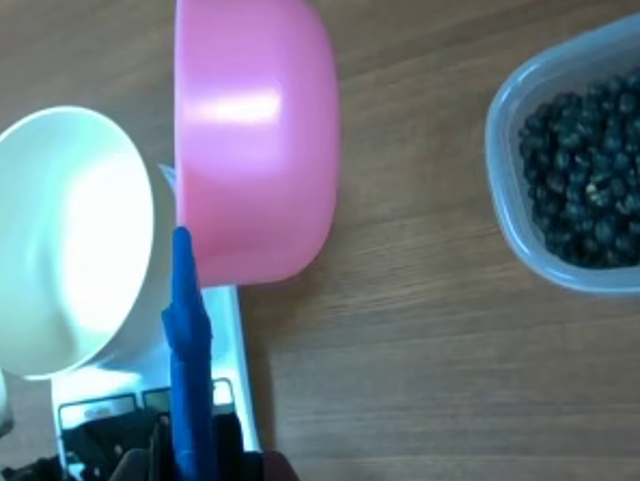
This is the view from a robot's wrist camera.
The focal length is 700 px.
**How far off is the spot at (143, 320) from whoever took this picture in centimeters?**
Looks like 38.8 cm.

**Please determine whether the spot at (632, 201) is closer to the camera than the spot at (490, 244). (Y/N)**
Y.

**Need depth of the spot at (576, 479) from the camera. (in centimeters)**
Approximately 37.2 cm.

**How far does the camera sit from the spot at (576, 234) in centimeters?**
Somewhere near 34.1 cm.

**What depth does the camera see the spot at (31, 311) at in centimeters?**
The spot at (31, 311) sits about 45.7 cm away.

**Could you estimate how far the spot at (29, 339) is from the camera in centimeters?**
Looks like 43.7 cm.

